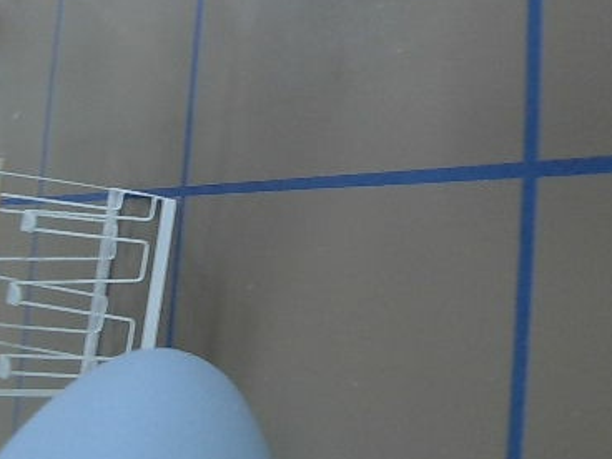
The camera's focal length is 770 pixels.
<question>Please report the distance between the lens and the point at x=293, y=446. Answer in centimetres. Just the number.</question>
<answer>60.9</answer>
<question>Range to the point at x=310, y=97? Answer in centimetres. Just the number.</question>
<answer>64.1</answer>
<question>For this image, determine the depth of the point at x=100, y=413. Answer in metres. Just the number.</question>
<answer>0.144</answer>
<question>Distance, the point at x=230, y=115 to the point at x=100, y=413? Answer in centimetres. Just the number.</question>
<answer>60.4</answer>
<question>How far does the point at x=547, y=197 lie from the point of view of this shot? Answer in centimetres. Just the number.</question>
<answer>46.4</answer>
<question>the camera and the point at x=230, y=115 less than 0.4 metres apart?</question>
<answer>nope</answer>
